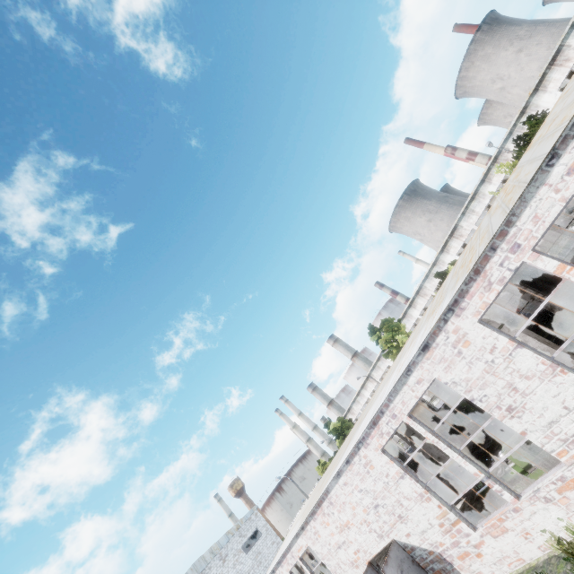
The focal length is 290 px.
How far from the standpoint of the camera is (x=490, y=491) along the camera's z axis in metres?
9.08

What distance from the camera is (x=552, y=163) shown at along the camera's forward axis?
560 centimetres

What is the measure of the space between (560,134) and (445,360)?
546cm

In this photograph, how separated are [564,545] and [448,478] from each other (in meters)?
11.3

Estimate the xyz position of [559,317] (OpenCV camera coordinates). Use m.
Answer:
(14.06, 1.60, 14.82)

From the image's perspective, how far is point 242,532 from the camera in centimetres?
3725

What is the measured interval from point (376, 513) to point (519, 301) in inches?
1189

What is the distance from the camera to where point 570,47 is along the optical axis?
1054 inches

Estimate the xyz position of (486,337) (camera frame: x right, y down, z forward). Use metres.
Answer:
(4.89, 1.24, 7.03)

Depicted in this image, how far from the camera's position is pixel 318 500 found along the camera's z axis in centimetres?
1262

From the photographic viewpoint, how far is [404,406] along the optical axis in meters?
8.87

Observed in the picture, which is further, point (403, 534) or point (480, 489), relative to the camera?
point (403, 534)

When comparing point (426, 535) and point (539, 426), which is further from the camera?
point (426, 535)

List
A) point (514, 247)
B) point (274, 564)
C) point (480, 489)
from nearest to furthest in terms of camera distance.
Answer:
point (514, 247) < point (480, 489) < point (274, 564)

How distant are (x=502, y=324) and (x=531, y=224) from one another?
449 centimetres

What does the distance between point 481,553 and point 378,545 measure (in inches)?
155

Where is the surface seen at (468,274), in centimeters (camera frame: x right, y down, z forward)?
(430, -29, 680)

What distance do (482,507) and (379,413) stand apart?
6710mm

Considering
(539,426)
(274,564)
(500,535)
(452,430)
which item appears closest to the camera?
(539,426)

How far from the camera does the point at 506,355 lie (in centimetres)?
686

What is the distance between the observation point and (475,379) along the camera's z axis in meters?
7.41

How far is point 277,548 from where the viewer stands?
121 feet

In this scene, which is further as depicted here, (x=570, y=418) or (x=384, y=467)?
(x=384, y=467)
